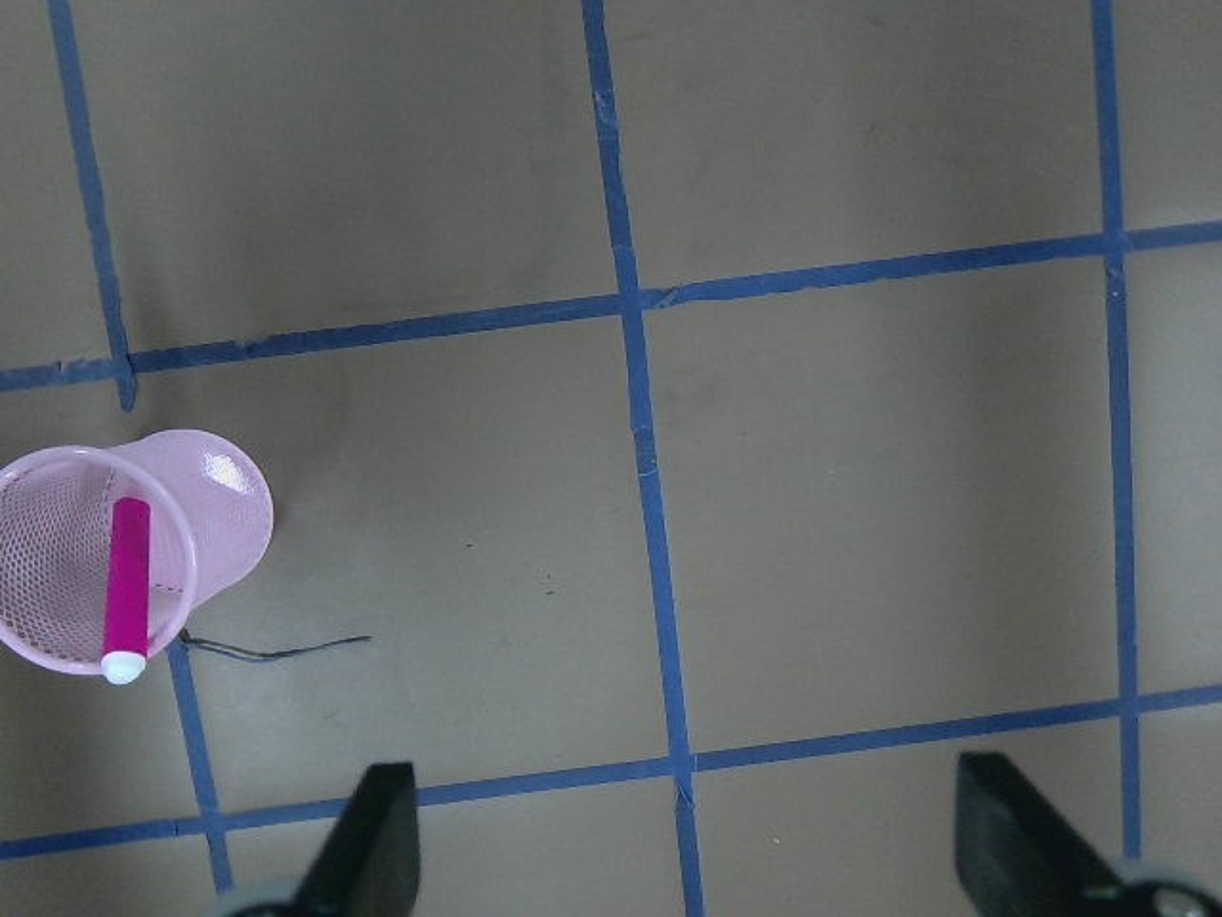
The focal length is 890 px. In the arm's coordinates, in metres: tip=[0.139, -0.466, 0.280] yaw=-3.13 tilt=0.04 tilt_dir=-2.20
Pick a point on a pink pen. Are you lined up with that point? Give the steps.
Pink pen: pixel (125, 639)
Where the gripper would land: (626, 529)
Offset right in the image ≈ -0.194 m
Offset up in the image ≈ -0.021 m
Image right, in the arm's axes = (cos(yaw), sin(yaw)) = (cos(-3.13), sin(-3.13)) = (-1.000, -0.012)
Image up, in the arm's axes = (-sin(yaw), cos(yaw)) = (0.012, -1.000)
Move = offset right × image right + offset up × image up = -0.194 × (-1.000, -0.012) + (-0.021) × (0.012, -1.000) = (0.194, 0.023) m
Target = tip + move = (0.139, -0.466) + (0.194, 0.023) = (0.333, -0.443) m
Length of the move = √(0.194² + 0.023²) = 0.195 m
Lined up (within 0.02 m)? 0.195 ≥ 0.02, so no
